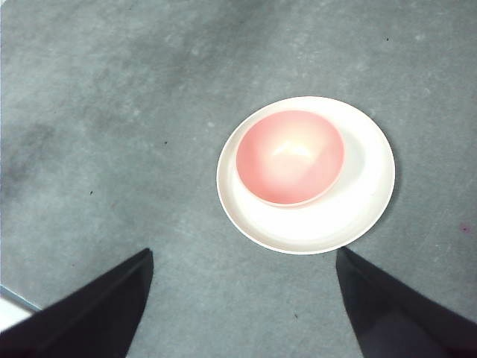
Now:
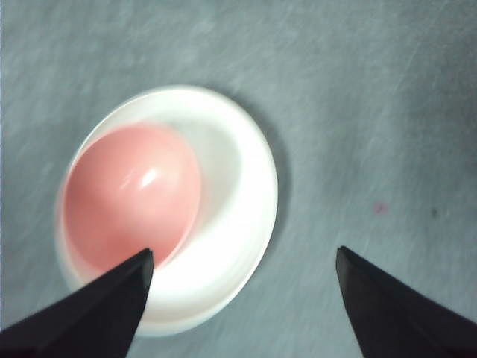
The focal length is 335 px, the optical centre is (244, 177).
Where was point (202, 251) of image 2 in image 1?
[316, 215]
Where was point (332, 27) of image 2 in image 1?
[459, 96]
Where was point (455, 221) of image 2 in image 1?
out of view
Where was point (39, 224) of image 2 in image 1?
[193, 160]
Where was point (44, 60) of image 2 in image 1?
[228, 53]
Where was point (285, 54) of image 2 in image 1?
[418, 103]
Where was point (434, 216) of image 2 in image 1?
out of view
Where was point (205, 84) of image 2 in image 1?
[348, 105]
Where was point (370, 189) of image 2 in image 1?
[461, 213]
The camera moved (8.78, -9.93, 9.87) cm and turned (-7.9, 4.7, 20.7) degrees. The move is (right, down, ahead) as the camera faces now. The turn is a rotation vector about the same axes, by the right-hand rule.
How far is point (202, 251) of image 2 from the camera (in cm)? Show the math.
In image 1: (316, 215)
Lens distortion: small
Corrected for the turn = (316, 215) rotated by (7.9, -4.7, -20.7) degrees = (289, 147)
Disparity in y = 147 − 251 = -104 px
Pixels from centre = 147 − 177 = -30 px
Depth = (focal length × move down − pixels from centre × move ahead) ÷ disparity = (335 × (-9.93) − (-30) × 9.87) ÷ (-104) = (-3326.55 − (-296.1)) ÷ (-104) = -3030.45 ÷ (-104) = 29.1 cm
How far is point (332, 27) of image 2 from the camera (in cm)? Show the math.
In image 1: (459, 96)
Lens distortion: small
Corrected for the turn = (459, 96) rotated by (7.9, -4.7, -20.7) degrees = (383, -18)
Disparity in x = 383 − 332 = 51 px
Pixels from centre = 383 − 244 = 139 px
Depth = (focal length × move right − pixels from centre × move ahead) ÷ disparity = (335 × 8.78 − 139 × 9.87) ÷ 51 = (2941.3 − 1371.93) ÷ 51 = 1569.37 ÷ 51 = 30.8 cm
